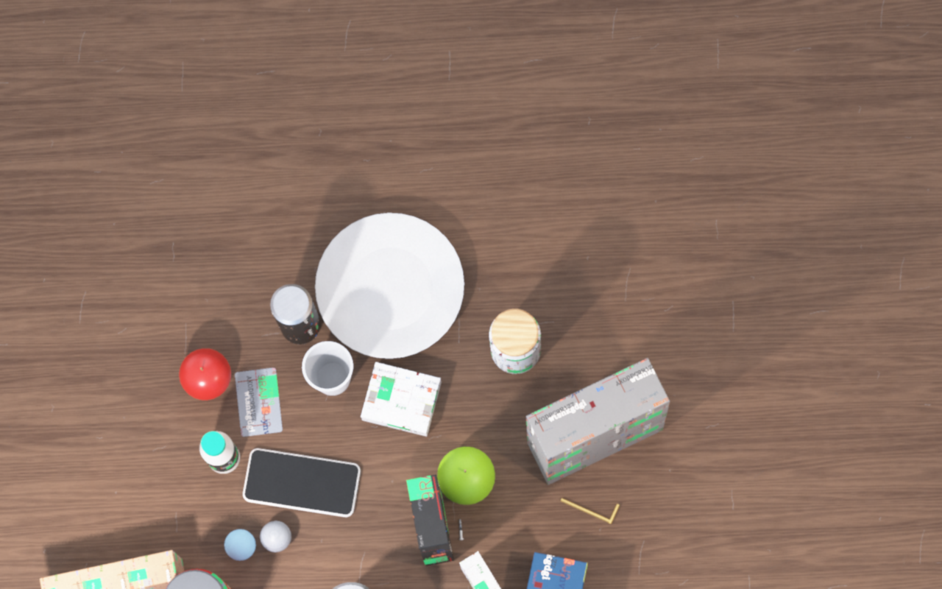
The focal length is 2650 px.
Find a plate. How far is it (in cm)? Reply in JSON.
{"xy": [389, 286], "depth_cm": 350.2}
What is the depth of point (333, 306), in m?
3.488
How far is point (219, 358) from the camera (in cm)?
343.9
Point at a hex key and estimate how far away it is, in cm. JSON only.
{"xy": [592, 512], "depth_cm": 342.9}
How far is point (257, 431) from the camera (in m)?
3.468
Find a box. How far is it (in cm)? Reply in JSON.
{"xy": [597, 421], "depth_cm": 324.3}
